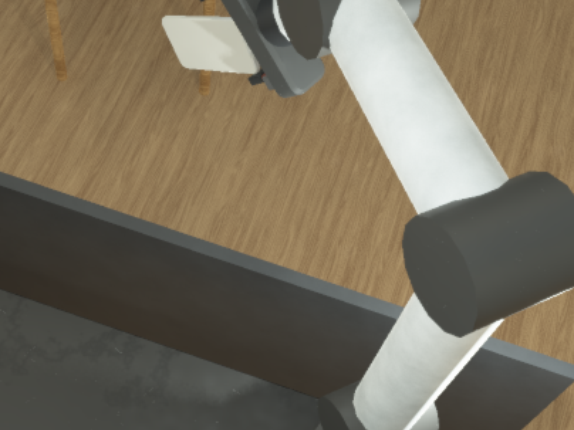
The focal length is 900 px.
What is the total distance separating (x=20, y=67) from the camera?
2422 millimetres

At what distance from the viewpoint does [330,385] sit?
54.37 inches

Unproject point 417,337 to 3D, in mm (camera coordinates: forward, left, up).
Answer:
(769, -112, -105)

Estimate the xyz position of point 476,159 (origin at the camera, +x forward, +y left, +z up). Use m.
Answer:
(0.692, -0.145, 0.042)

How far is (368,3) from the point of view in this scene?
0.809 m

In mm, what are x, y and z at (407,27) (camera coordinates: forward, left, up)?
(797, -104, 162)

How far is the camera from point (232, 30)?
1030 millimetres

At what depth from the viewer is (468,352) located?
763 millimetres

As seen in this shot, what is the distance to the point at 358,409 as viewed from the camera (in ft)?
3.163

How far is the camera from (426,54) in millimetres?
778

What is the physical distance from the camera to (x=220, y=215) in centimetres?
225.0

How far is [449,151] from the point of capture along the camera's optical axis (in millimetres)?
698
